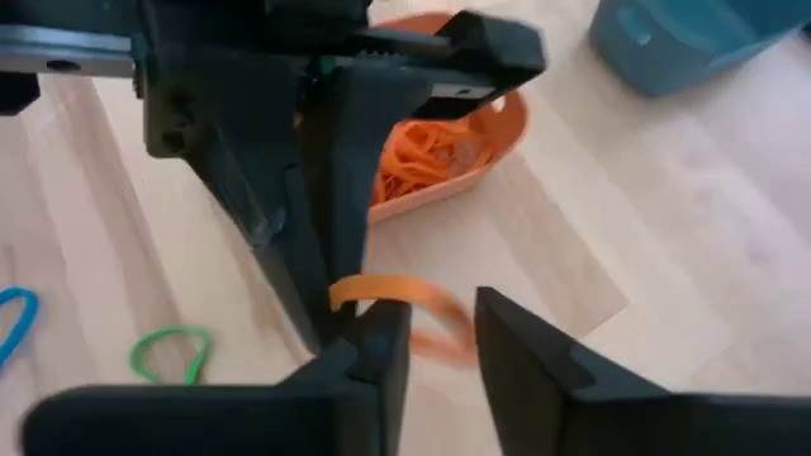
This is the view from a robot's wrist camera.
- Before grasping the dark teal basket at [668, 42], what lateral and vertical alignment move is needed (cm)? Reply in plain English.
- The in-plane displacement between the gripper axis and the dark teal basket at [668, 42] amounts to 16.1 cm to the right and 7.7 cm up.
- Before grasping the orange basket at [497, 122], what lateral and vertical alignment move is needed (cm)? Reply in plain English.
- The in-plane displacement between the gripper axis and the orange basket at [497, 122] amounts to 4.5 cm to the right and 2.9 cm up.
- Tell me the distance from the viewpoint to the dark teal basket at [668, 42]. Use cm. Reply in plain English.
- From the lens, the dark teal basket at [668, 42] is about 26.7 cm away.
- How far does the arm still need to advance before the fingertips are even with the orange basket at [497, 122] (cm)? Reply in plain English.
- In the gripper's forward direction, the gap from the tips to the orange basket at [497, 122] measures 16.4 cm.
